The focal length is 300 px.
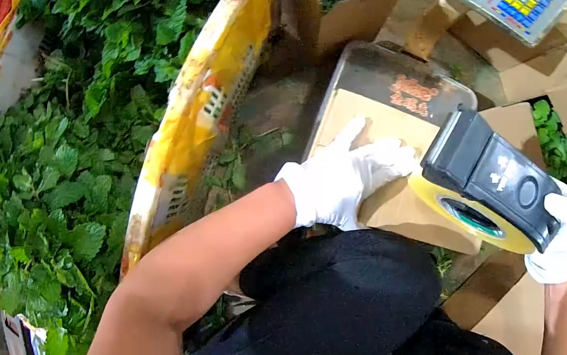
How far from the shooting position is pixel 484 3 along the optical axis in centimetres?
31.2

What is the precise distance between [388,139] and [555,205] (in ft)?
0.697

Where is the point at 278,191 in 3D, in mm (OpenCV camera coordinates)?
(-5, 14, 307)

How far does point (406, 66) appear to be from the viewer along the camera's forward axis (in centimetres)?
52.4

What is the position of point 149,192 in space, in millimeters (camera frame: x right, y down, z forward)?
(-135, 11, 281)

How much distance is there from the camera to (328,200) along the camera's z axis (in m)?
0.309

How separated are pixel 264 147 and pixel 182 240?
39.0cm

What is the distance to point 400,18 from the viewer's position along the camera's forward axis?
0.606 meters

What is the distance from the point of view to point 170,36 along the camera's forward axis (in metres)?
0.314

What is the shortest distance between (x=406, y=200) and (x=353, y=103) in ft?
0.449

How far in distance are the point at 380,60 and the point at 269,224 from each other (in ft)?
1.340

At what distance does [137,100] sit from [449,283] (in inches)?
29.06

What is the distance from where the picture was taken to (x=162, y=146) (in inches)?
10.94

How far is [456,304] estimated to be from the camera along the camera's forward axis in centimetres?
56.6

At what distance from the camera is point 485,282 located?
1.762 ft

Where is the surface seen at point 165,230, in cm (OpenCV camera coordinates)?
(-17.1, 6.7, 40.3)

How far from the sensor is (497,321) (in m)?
0.466
